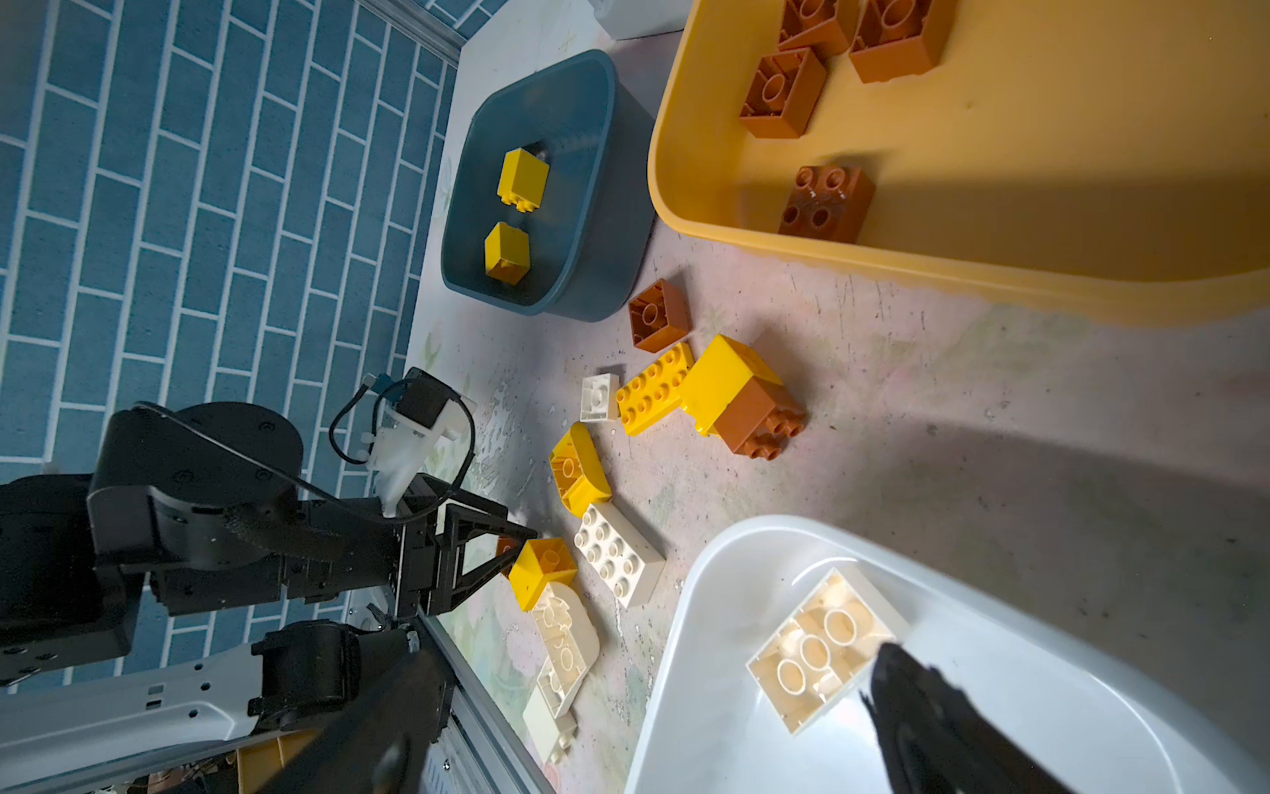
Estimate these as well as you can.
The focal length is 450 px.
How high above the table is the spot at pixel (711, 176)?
about 1.1 inches
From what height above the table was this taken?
about 8.5 inches
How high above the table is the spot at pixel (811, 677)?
about 0.9 inches
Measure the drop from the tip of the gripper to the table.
about 5.7 inches
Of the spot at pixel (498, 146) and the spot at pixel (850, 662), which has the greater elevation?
the spot at pixel (498, 146)
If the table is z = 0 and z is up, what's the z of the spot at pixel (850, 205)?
about 0.7 inches
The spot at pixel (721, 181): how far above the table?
about 0.8 inches
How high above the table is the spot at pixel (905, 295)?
about 0.0 inches
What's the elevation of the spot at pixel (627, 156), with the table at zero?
about 1.8 inches
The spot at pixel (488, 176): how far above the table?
about 1.7 inches
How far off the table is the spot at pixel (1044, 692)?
about 0.0 inches
